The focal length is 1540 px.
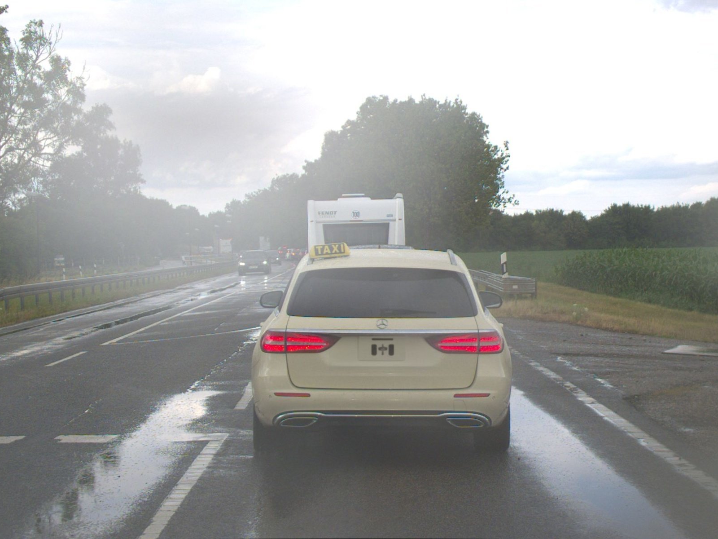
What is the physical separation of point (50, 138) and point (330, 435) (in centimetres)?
5124

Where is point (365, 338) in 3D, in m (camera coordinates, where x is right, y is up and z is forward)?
(0.04, -0.45, 10.07)

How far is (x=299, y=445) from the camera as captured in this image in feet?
32.7

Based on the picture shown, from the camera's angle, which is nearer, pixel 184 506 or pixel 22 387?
pixel 184 506

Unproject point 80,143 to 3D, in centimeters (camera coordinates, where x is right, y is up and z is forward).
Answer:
(-1156, 518, 6366)

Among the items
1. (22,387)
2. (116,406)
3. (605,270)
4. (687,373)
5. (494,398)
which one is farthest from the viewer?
(605,270)

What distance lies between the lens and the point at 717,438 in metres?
12.7

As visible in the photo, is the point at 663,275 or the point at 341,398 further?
the point at 663,275

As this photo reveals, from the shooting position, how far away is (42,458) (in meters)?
11.4

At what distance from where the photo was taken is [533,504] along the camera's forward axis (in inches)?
372

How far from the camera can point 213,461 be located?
1096 cm

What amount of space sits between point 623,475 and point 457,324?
5.31 feet

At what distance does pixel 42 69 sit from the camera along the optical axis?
62.4 metres

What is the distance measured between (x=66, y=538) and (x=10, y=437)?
4665 millimetres

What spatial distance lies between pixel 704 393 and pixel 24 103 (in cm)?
4822

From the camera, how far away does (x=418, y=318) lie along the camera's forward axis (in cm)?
1002

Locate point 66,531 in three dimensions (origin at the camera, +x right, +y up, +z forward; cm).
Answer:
(-163, -145, 855)

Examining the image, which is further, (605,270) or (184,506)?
(605,270)

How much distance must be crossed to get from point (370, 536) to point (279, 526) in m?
1.95

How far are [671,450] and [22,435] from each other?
5222 mm

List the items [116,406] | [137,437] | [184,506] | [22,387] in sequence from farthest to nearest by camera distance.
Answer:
[22,387] > [116,406] > [137,437] > [184,506]

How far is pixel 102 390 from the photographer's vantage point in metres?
16.5

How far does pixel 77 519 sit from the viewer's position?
347 inches
